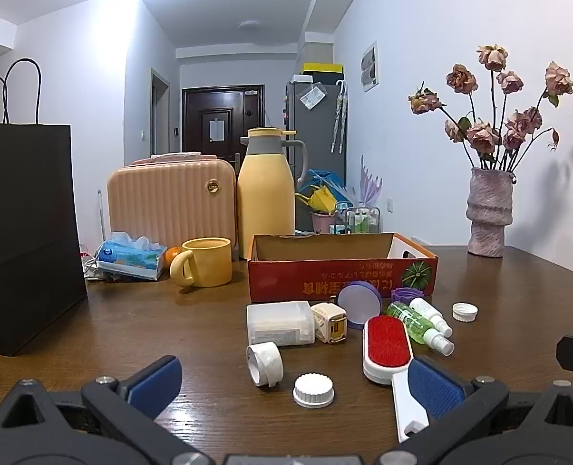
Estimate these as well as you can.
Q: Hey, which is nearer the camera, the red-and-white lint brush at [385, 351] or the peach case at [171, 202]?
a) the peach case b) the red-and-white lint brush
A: b
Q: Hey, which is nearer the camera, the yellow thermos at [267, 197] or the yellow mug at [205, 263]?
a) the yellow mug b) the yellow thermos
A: a
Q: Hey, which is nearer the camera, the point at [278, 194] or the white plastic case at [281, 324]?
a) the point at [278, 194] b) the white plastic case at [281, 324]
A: b
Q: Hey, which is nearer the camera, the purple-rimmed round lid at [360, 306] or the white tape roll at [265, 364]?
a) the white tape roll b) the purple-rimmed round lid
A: a
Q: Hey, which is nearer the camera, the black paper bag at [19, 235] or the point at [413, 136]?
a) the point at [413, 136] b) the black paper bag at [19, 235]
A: b
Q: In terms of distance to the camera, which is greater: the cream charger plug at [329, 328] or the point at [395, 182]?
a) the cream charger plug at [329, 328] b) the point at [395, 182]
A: b
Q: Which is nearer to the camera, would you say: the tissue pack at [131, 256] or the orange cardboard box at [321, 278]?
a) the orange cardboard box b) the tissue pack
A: a
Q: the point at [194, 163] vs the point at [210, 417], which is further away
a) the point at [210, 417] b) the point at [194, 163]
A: b
